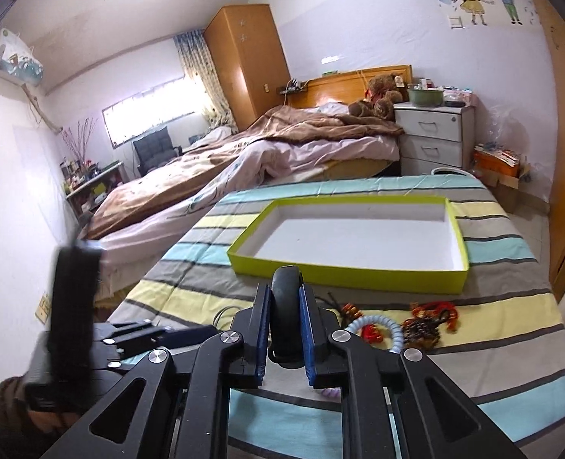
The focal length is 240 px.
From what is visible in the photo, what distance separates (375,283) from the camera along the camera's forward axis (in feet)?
0.721

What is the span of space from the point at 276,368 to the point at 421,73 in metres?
1.838

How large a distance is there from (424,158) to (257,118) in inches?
68.84

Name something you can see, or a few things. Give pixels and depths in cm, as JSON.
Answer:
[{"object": "empty lime-green box", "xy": [345, 272], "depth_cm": 22.6}, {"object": "bed", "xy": [245, 159], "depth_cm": 80.0}, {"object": "black wristband", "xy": [284, 281], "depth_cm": 12.7}, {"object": "white nightstand", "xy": [432, 136], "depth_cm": 96.0}]

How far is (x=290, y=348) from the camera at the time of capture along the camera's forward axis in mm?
100

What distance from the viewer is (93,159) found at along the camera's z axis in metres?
2.036

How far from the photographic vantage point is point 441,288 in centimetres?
18.8

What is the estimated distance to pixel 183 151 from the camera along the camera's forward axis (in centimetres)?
248.3

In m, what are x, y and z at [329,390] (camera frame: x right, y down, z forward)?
(0.036, 0.124, 0.148)

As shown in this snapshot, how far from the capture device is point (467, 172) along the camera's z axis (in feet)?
2.893

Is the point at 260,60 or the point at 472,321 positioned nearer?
the point at 472,321

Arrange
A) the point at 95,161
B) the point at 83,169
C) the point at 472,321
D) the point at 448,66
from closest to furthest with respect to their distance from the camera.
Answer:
the point at 472,321
the point at 448,66
the point at 83,169
the point at 95,161

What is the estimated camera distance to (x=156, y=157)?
234.1 centimetres

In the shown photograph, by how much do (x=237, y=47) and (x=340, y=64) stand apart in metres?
1.069

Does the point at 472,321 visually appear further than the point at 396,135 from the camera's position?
No

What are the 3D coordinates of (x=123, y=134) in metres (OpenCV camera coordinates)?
(-1.924, -1.159, 2.199)

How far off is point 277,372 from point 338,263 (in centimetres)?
14.6

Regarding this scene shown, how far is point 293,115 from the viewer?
1882 mm
